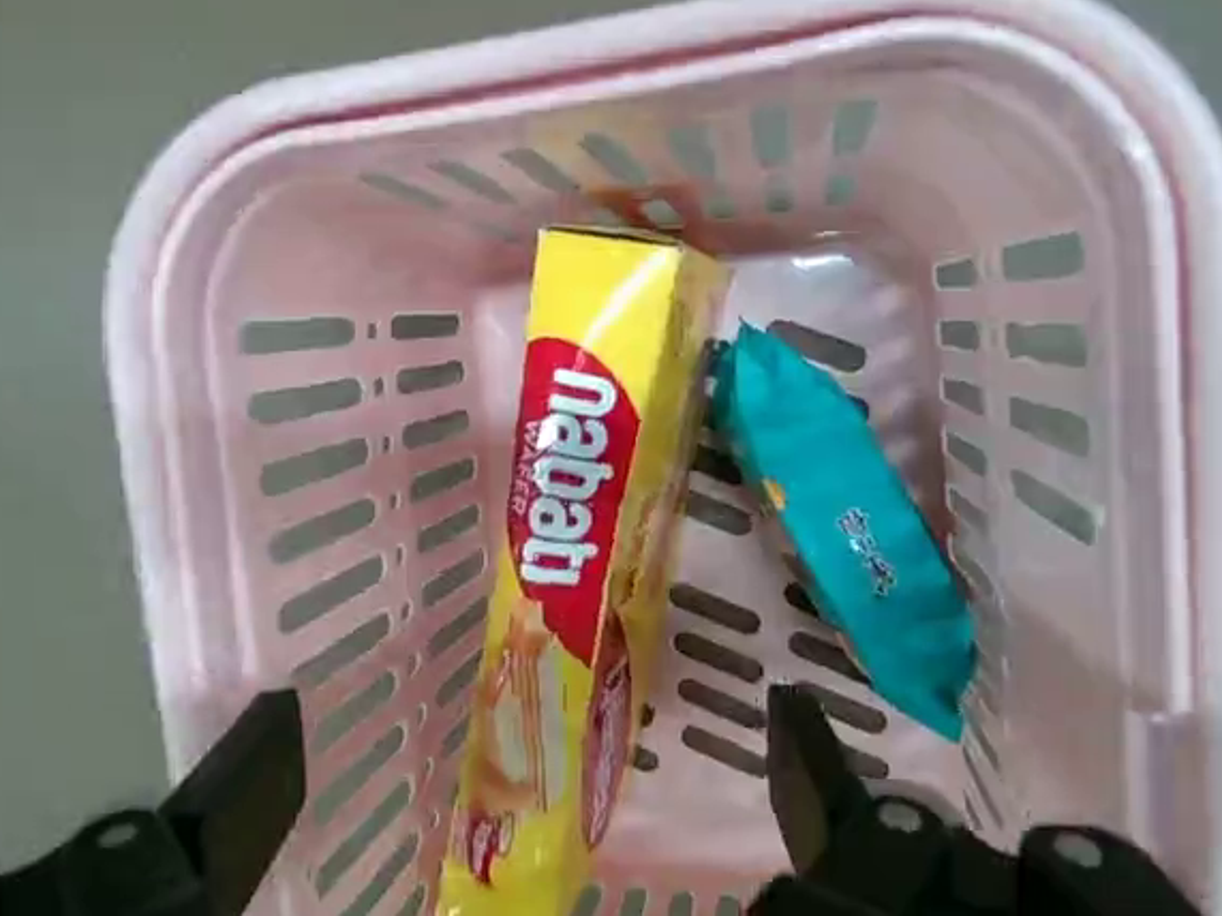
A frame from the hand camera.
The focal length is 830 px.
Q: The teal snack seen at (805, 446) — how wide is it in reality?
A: 1.4in.
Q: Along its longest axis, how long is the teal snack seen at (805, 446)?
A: 5.3in.
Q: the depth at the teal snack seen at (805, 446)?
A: 9.5in.
